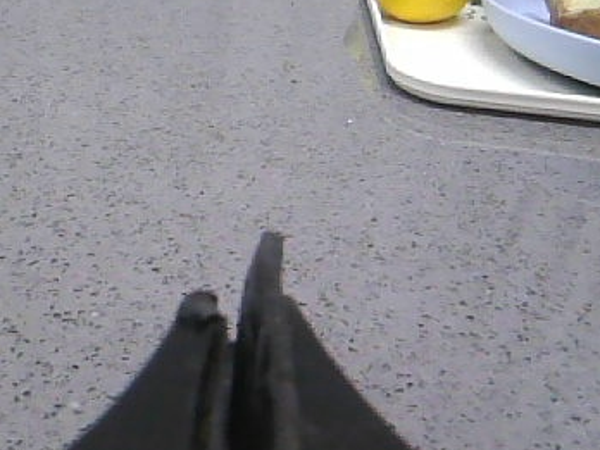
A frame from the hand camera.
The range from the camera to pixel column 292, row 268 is 28.6 centimetres.
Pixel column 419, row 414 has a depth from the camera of 23.3 centimetres.
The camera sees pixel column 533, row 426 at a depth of 23.5 centimetres.
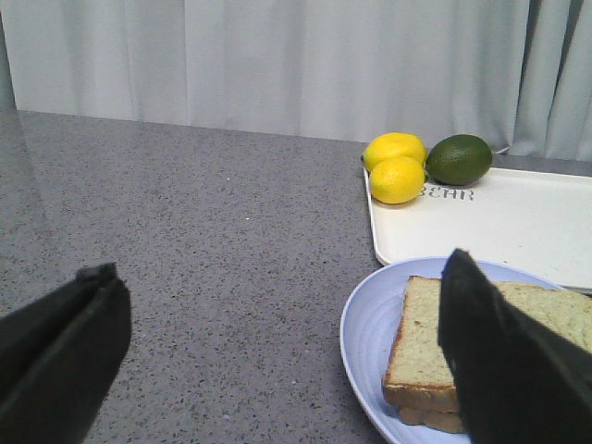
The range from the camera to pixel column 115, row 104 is 74.9 centimetres.
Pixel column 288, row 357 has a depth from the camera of 34.0 centimetres.
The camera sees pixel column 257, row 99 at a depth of 73.3 centimetres.
